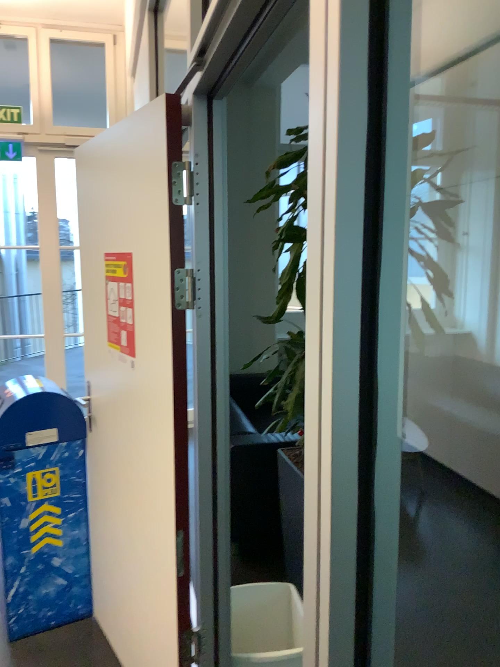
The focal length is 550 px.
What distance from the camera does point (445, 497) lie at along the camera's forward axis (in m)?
3.75

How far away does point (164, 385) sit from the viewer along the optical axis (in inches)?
66.3

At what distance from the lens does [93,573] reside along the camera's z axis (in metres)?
2.45

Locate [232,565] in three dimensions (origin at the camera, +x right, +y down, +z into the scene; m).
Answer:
(-0.10, 1.33, 3.06)

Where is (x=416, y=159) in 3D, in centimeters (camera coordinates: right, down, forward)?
(73, -73, 241)

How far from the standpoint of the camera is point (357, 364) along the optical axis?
633 mm

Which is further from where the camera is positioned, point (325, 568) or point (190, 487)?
point (190, 487)

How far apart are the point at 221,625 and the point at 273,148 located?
3566mm

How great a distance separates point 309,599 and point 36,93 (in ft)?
15.9

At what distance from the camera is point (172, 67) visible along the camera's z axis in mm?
3377

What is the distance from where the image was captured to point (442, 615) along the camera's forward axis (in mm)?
2568

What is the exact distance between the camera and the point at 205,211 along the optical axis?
1560 mm

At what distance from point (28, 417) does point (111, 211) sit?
981mm

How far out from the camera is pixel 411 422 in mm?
3385

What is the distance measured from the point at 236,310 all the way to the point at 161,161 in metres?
3.24

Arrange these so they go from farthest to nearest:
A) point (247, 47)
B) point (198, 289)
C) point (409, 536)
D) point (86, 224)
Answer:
1. point (409, 536)
2. point (86, 224)
3. point (198, 289)
4. point (247, 47)

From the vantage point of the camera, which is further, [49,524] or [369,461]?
[49,524]

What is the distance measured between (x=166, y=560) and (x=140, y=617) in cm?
39

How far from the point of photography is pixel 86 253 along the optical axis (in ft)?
7.29

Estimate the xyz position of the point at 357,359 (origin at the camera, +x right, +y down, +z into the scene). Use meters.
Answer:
(0.12, 0.04, 0.63)

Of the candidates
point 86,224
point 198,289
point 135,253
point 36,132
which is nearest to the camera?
point 198,289

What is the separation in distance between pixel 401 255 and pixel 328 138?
155mm
